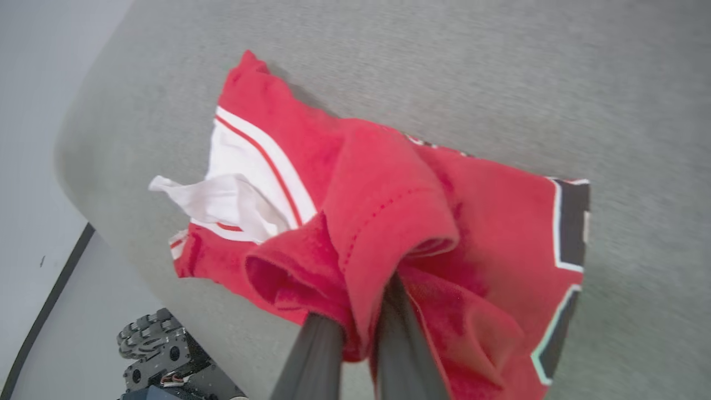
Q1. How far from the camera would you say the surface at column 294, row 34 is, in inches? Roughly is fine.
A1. Depth: 9 inches.

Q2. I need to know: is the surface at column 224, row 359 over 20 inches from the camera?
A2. No.

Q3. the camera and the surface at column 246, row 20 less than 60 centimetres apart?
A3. Yes.

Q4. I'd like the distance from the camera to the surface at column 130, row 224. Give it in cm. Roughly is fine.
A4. Depth: 27 centimetres.

